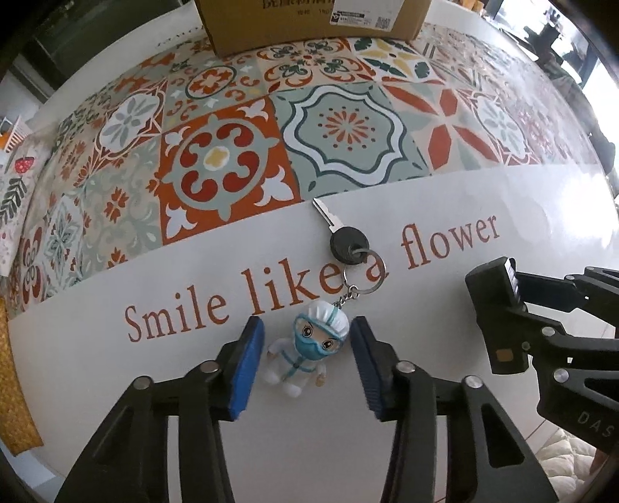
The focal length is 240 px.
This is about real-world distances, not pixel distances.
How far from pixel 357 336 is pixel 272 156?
11.8 cm

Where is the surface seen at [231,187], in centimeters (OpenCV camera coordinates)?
(-4.7, -4.7, 13.9)

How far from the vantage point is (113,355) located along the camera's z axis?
4.80 inches

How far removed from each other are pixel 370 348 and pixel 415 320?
0.172 feet

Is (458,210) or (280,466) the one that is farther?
(458,210)

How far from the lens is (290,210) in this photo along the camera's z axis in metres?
0.14

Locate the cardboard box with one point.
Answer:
(310, 24)

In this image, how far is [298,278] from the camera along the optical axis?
0.13 m

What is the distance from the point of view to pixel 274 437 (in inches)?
4.58

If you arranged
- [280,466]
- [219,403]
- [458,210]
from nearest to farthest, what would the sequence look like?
[219,403] → [280,466] → [458,210]

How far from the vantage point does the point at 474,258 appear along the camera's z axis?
5.21 inches

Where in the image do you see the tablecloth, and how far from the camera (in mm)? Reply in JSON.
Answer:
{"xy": [464, 201], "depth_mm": 138}

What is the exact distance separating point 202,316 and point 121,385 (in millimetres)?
98

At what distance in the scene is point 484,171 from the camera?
0.468 ft

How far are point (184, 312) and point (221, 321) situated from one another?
0.082 feet

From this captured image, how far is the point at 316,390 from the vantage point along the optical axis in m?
0.12

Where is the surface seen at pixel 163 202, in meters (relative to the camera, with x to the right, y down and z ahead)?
(-0.098, -0.041, 0.138)

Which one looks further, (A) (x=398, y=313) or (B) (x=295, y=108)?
(B) (x=295, y=108)

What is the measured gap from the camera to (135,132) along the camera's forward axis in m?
0.15
